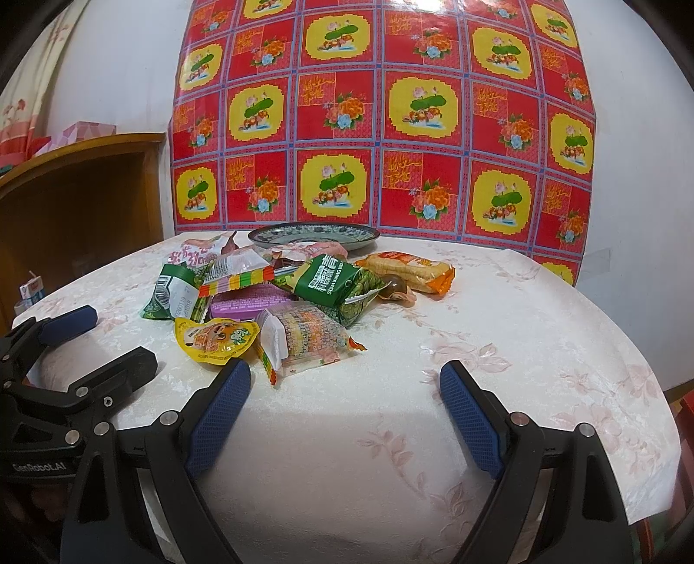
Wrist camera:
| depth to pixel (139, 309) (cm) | 17 |
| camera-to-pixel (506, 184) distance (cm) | 38 |
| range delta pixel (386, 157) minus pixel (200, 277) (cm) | 24 |
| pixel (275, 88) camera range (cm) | 38 |
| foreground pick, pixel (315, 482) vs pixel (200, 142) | pixel (315, 482) |
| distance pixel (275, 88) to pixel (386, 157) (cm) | 24 |
